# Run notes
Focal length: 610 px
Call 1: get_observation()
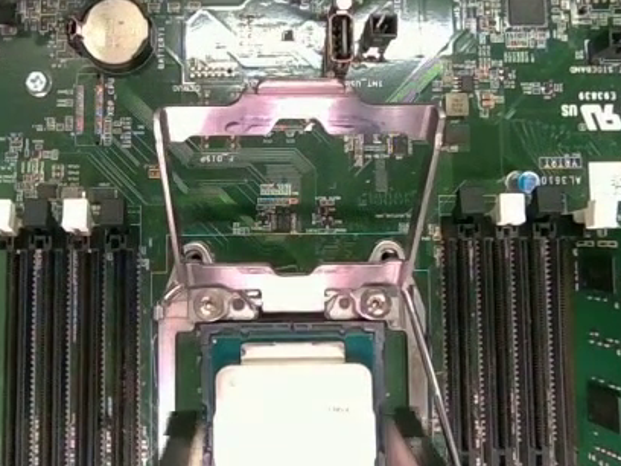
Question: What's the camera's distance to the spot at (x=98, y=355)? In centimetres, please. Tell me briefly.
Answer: 16.9 centimeters.

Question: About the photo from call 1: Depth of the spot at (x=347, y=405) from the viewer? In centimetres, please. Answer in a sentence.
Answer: It's roughly 16.9 centimeters from the lens.

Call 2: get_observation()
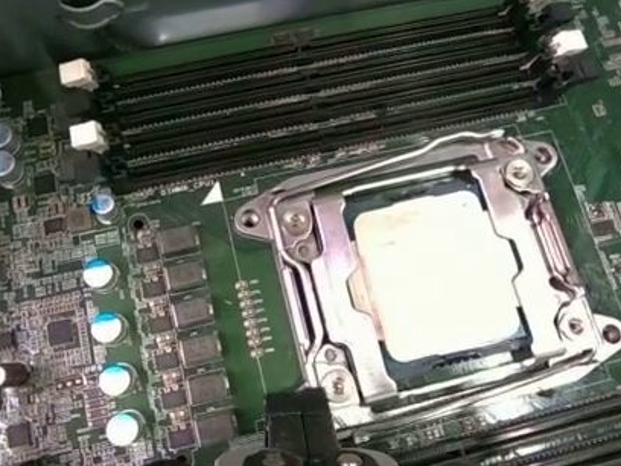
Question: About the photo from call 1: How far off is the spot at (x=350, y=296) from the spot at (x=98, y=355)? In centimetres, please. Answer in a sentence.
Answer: I get 7.3 centimeters.

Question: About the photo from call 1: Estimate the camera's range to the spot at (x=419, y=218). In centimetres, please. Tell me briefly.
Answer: About 17.6 centimeters from the camera.

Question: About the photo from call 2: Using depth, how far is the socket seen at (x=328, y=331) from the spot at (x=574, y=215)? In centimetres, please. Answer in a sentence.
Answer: I get 8.6 centimeters.

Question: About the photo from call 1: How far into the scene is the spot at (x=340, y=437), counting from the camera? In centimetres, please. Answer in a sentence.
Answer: It's about 16.8 centimeters away.

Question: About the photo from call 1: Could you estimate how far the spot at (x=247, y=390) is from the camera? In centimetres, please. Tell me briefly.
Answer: Maybe 16.7 centimeters.

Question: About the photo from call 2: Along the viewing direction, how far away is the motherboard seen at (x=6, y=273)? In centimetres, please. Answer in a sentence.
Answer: It's about 16.7 centimeters away.

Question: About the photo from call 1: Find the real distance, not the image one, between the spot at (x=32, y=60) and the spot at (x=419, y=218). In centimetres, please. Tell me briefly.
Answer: Close to 12.3 centimeters.

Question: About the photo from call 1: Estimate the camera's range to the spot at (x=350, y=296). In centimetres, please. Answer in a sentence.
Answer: The depth is 17.2 centimeters.

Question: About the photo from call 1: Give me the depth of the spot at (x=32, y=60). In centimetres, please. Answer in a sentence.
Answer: The spot at (x=32, y=60) sits about 17.1 centimeters away.

